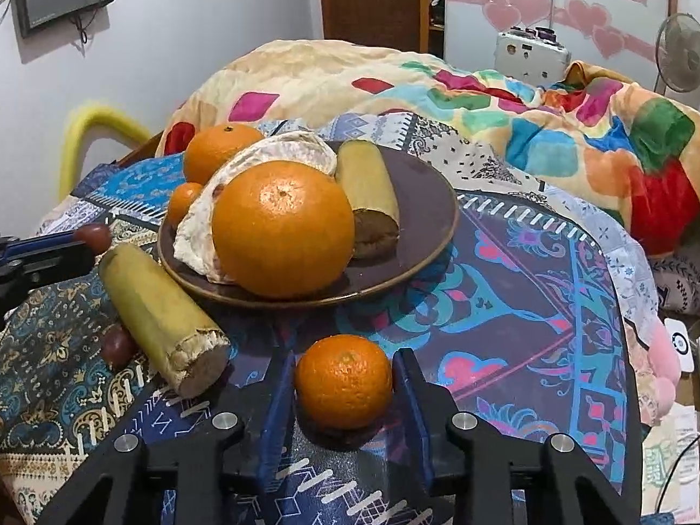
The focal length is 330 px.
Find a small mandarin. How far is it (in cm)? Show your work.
Pixel: (344, 382)
Edges: (343, 334), (343, 430)
Size in the image = 430 - 334 = 96 px
Real size ≈ 3.4 cm
Distance = focal length × real size / size in the image = 330 × 3.4 / 96 = 11.7 cm
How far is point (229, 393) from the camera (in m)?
0.135
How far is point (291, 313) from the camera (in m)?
0.164
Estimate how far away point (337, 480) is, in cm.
10.8
